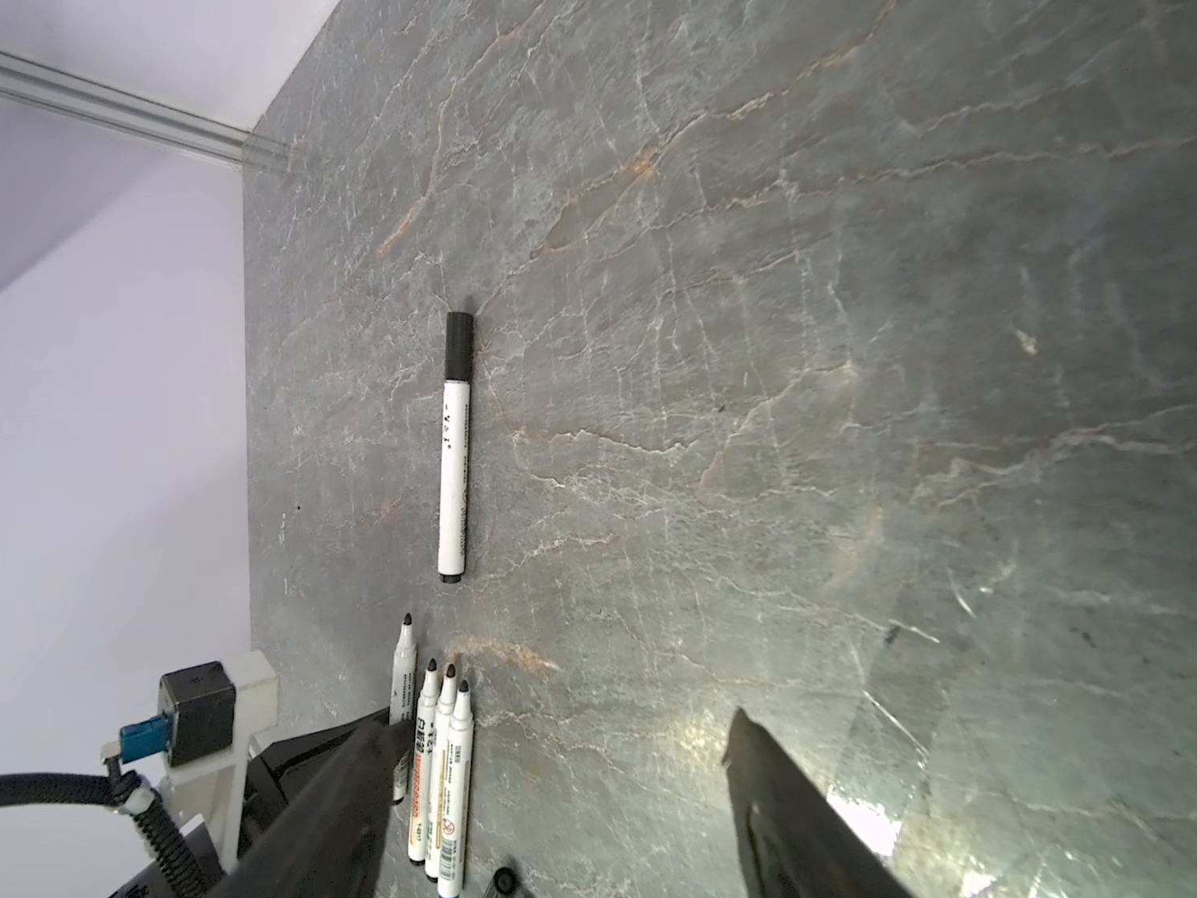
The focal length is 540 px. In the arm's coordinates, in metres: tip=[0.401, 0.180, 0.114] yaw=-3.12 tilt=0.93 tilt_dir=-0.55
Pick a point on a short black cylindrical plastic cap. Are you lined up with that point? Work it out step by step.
Short black cylindrical plastic cap: at (505, 881)
Where the gripper would land, going straight down: (803, 623)
Error right in the picture ≈ -0.146 m
Error up in the picture ≈ -0.158 m
Picture right, in the arm's axes = (cos(yaw), sin(yaw)) = (cos(-3.12), sin(-3.12)) = (-1.000, -0.022)
Picture up, in the arm's axes = (-sin(yaw), cos(yaw)) = (0.022, -1.000)
Move = error right × picture right + error up × picture up = -0.146 × (-1.000, -0.022) + (-0.158) × (0.022, -1.000) = (0.143, 0.161) m
New position = tip + move = (0.401, 0.180) + (0.143, 0.161) = (0.544, 0.341) m
Length of the move = √(0.143² + 0.161²) = 0.215 m
Lined up (within 0.02 m)? 0.215 ≥ 0.02, so no
